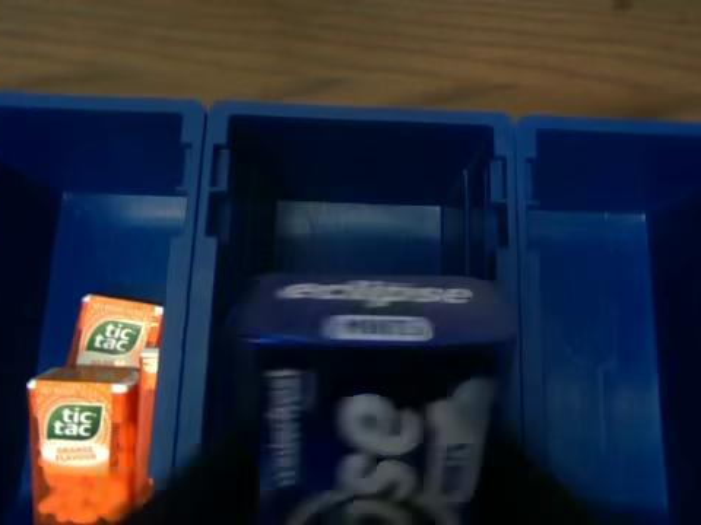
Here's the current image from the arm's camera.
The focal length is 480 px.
**How big is the gap between the gripper tips and the dark blue pack at pixel (364, 394)?**
About 2.3 centimeters.

